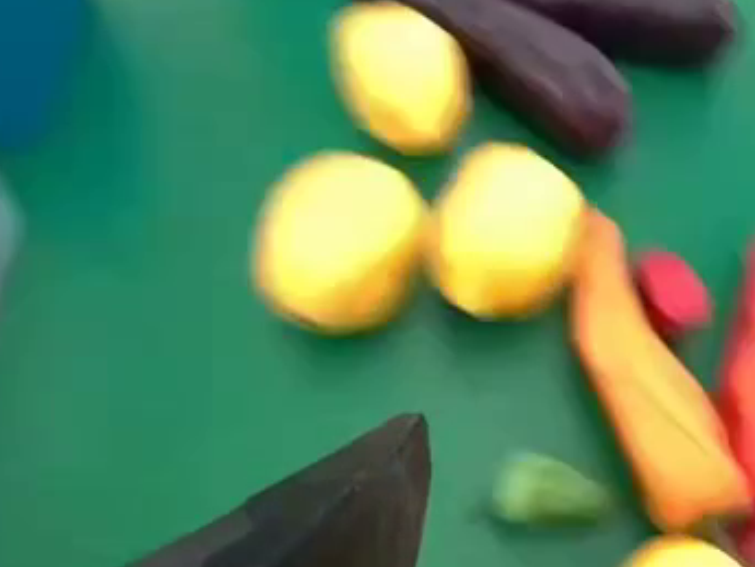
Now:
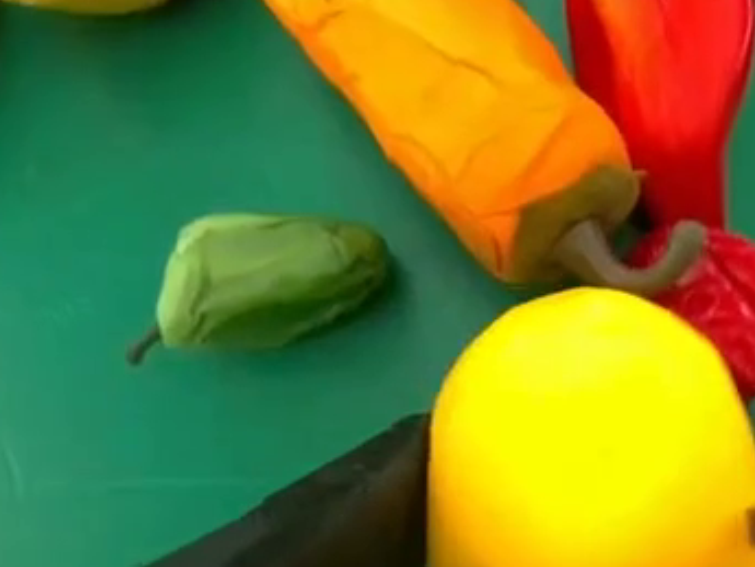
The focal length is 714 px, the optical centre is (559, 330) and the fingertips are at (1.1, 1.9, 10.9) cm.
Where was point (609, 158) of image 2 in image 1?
[733, 492]
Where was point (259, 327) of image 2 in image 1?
[554, 523]
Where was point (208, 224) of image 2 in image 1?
[542, 461]
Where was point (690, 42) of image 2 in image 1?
out of view
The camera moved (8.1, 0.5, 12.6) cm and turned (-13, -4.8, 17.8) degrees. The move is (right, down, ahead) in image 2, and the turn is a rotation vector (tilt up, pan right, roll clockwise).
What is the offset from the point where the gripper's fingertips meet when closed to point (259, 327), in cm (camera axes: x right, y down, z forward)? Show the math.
Same point in image 1: (554, 523)
Lens distortion: small
Without the rotation = (554, 523) rotated by (13, 4.8, -17.8) degrees = (645, 343)
Parallax in x = 645 - 259 = 386 px
Pixels from centre = 645 - 559 = 86 px
Depth = (focal length * move right - pixels from centre * move ahead) / parallax = (714 * 8.1 - 86 * 12.6) / 386 = (5783.4 - 1083.6) / 386 = 4699.8 / 386 = 12.2 cm
Right of the camera = (x - centre x) * depth / focal length = (259 - 559) * 12.2 / 714 = -5.1 cm
Down from the camera = (y - centre y) * depth / focal length = (327 - 330) * 12.2 / 714 = -0.1 cm
From the fingertips = (right, down, depth) - fingertips = (-5.1, -0.1, 12.2) - (1.1, 1.9, 10.9) = (-6.2, -2.0, 1.3) cm
If I closed now, would that point be between the fingertips? no
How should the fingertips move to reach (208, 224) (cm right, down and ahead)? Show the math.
Same point in image 1: (542, 461)
Lens distortion: small
Without the rotation = (542, 461) rotated by (13, 4.8, -17.8) degrees = (616, 290)
Parallax in x = 616 - 208 = 408 px
Pixels from centre = 616 - 559 = 57 px
Depth = (focal length * move right - pixels from centre * move ahead) / parallax = (714 * 8.1 - 57 * 12.6) / 408 = (5783.4 - 718.2) / 408 = 5065.2 / 408 = 12.4 cm
Right of the camera = (x - centre x) * depth / focal length = (208 - 559) * 12.4 / 714 = -6.1 cm
Down from the camera = (y - centre y) * depth / focal length = (224 - 330) * 12.4 / 714 = -1.8 cm
From the fingertips = (right, down, depth) - fingertips = (-6.1, -1.8, 12.4) - (1.1, 1.9, 10.9) = (-7.2, -3.7, 1.5) cm
If I closed now, would that point be between the fingertips? no
